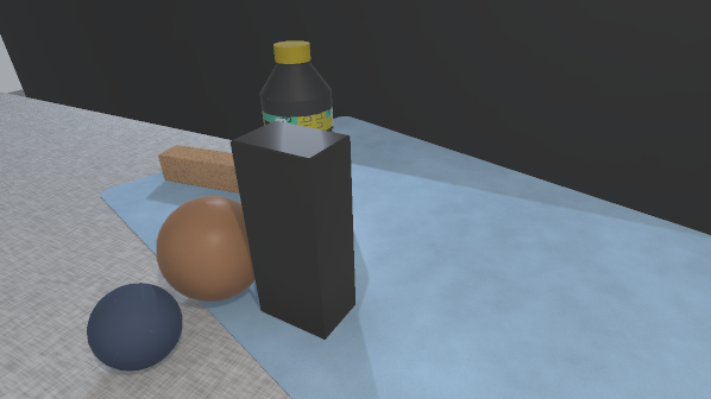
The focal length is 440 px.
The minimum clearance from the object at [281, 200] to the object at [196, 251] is 0.2in.
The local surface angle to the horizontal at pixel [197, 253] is 61 deg.
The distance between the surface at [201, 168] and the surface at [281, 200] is 9.0in.
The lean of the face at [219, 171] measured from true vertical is 0 deg.
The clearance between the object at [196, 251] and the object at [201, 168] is 4.0in.
